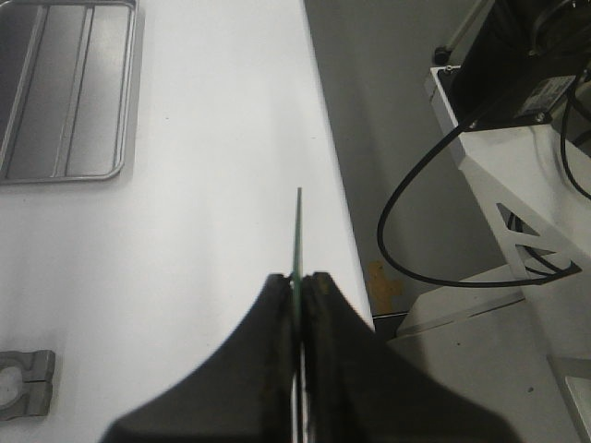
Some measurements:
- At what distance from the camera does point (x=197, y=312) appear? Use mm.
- It's about 323 mm away.
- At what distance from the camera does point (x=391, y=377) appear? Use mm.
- It's about 71 mm away.
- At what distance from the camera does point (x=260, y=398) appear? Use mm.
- It's about 64 mm away.
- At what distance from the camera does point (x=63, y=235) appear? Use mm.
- It's about 343 mm away.
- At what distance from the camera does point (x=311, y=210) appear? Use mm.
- It's about 376 mm away.
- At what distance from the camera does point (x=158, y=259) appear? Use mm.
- It's about 341 mm away.
